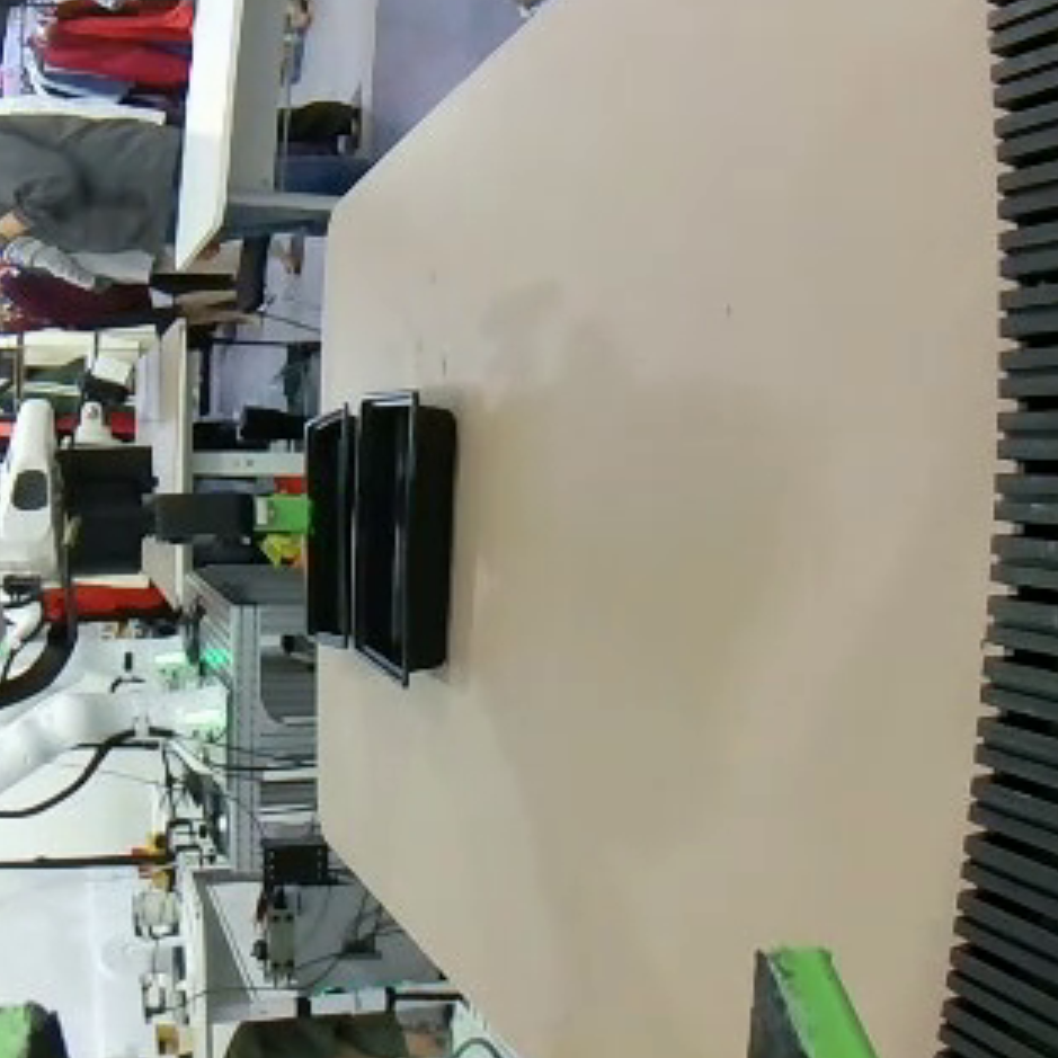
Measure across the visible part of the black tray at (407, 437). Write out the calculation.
Actual size ≈ 19.3 cm
Edge pixels: (403, 393), (403, 681)
Size in the image = 681 - 393 = 288 px
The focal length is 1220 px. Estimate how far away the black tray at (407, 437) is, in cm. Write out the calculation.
Depth = focal length · actual size / size in the image = 1220 · 19.3 / 288 = 81.8 cm
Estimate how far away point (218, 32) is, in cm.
192.6
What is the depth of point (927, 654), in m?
0.353
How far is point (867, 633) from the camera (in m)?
0.382
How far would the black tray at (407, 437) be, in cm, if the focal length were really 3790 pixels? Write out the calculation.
Depth = focal length · actual size / size in the image = 3790 · 19.3 / 288 = 254.0 cm
